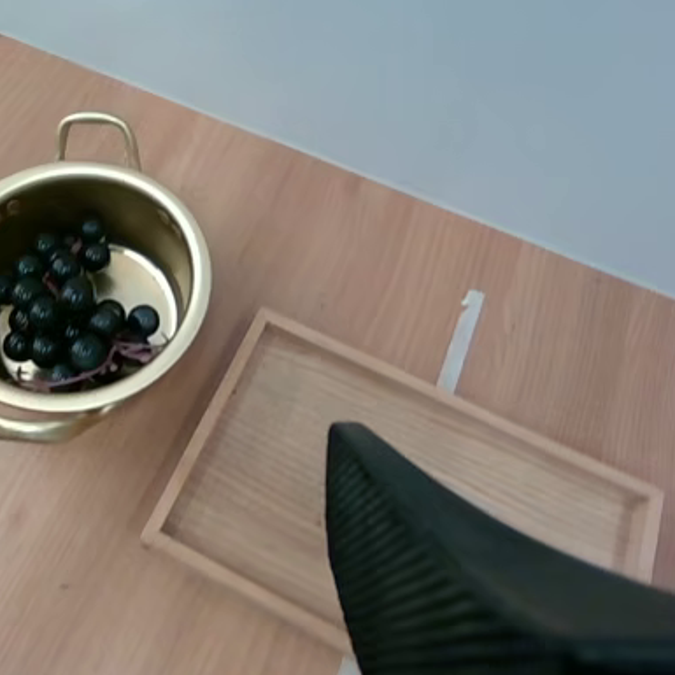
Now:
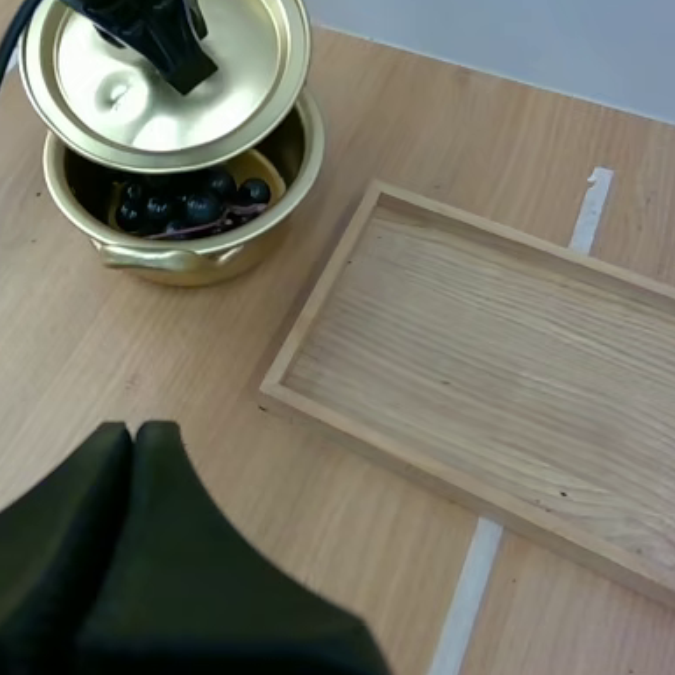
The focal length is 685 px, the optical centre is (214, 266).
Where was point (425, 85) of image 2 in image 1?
[317, 191]
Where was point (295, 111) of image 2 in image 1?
[185, 244]
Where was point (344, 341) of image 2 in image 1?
[226, 477]
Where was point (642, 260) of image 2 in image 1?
[504, 389]
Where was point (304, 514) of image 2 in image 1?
[181, 658]
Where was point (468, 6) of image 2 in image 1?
[360, 124]
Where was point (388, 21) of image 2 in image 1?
[285, 125]
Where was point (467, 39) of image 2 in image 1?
[359, 151]
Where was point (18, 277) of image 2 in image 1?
out of view
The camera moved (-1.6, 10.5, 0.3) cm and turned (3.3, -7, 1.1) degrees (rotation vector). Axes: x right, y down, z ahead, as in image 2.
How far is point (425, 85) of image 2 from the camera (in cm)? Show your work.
Same point in image 1: (317, 191)
Lens distortion: small
Without the rotation = (317, 191) rotated by (-3.3, 7, -1.1) degrees = (403, 227)
Disparity in y = 227 − 85 = 142 px
Pixels from centre = 227 − 266 = -39 px
Depth = (focal length × move down − pixels from centre × move ahead) ÷ disparity = (685 × 10.5 − (-39) × 0.3) ÷ 142 = (7192.5 − (-11.7)) ÷ 142 = 7204.2 ÷ 142 = 50.7 cm
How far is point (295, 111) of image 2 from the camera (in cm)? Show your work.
Same point in image 1: (185, 244)
Lens distortion: small
Without the rotation = (185, 244) rotated by (-3.3, 7, -1.1) degrees = (269, 283)
Disparity in y = 283 − 111 = 172 px
Pixels from centre = 283 − 266 = 17 px
Depth = (focal length × move down − pixels from centre × move ahead) ÷ disparity = (685 × 10.5 − 17 × 0.3) ÷ 172 = (7192.5 − 5.1) ÷ 172 = 7187.4 ÷ 172 = 41.8 cm
